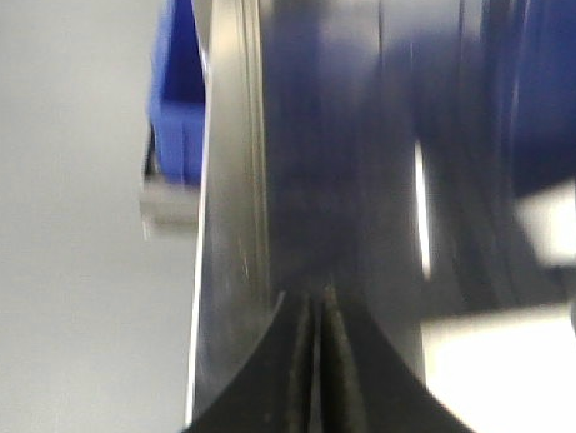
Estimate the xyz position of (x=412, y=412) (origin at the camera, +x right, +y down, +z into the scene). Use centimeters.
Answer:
(1.6, 2.4, 7.8)

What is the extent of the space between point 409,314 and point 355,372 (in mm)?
225

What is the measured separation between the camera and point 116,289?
1.22 metres

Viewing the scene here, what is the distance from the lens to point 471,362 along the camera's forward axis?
291 mm

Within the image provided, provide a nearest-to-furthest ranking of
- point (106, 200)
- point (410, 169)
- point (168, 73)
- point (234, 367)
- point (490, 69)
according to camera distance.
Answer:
point (234, 367) < point (410, 169) < point (490, 69) < point (168, 73) < point (106, 200)

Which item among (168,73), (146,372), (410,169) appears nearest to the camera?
(410,169)

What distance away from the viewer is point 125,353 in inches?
45.54

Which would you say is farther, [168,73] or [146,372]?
[146,372]

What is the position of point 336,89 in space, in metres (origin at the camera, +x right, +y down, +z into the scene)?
(0.033, -0.087, 0.417)

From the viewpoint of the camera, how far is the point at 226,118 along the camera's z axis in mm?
401

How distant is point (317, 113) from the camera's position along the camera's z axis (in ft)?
1.32

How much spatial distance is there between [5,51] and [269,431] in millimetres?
1778

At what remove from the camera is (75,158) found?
4.581 feet

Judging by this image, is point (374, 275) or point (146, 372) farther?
point (146, 372)

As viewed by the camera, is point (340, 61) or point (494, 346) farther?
point (340, 61)

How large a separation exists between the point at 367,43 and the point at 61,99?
1.24m

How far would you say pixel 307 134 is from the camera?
0.39 m

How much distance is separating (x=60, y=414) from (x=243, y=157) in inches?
34.87

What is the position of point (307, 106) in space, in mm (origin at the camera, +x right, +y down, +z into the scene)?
(13, -72, 406)

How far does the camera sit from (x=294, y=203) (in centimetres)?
35.4

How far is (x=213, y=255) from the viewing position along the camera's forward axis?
331 millimetres

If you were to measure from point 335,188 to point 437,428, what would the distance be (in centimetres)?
28.9

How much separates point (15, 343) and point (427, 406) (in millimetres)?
1208
